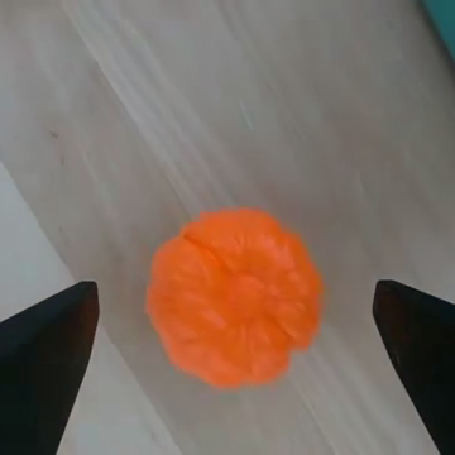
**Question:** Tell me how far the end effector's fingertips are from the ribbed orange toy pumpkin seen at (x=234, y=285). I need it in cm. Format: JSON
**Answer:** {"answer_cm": 0.5}

